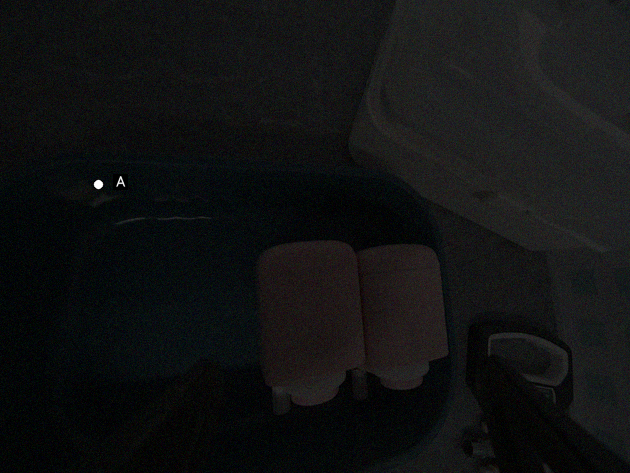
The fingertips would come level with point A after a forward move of 7.3 centimetres.
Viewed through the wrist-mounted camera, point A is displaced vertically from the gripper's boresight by 4.5 centimetres up.
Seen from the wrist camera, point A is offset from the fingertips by 13.5 centimetres left.
